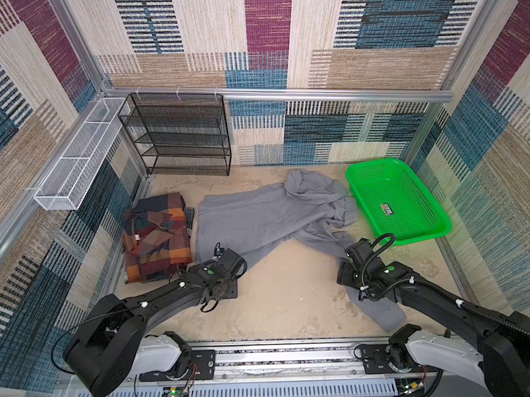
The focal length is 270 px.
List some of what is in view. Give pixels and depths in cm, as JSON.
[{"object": "black wire shelf rack", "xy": [172, 134], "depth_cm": 113.2}, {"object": "folded plaid flannel shirt", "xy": [157, 229], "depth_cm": 91.7}, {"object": "white wire mesh tray", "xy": [68, 183], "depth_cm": 72.0}]
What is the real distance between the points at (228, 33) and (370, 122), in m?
0.644
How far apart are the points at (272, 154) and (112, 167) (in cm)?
64.0
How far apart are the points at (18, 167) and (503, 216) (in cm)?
125.2
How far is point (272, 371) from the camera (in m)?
0.740
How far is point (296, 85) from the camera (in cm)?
97.6
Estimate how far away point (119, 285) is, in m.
0.921
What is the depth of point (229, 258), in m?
0.704
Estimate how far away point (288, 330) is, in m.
0.810
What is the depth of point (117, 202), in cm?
106.1
